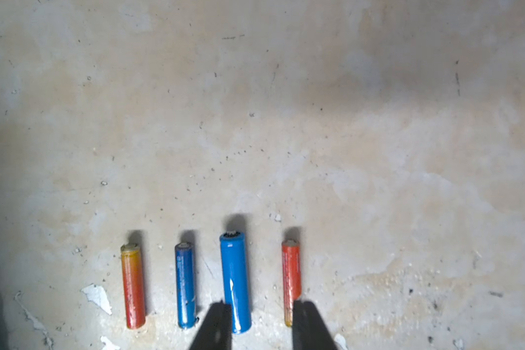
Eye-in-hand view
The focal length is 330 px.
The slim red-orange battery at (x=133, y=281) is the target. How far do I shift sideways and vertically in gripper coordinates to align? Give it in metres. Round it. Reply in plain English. In the gripper's own frame, pointing the fingers straight at the slim red-orange battery at (x=133, y=281) calls for a shift of 0.06 m to the left and 0.06 m down.
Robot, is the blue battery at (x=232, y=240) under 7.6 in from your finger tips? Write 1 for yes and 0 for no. 1
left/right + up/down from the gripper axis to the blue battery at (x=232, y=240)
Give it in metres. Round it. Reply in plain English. The alignment correction needed for the blue battery at (x=232, y=240) in the gripper's own frame is 0.01 m to the left and 0.04 m down.
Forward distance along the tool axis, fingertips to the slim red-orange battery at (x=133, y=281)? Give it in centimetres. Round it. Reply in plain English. The forward distance from the fingertips along the gripper's axis to the slim red-orange battery at (x=133, y=281) is 7 cm.
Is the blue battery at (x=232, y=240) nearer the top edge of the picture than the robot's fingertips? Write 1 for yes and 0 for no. 1.
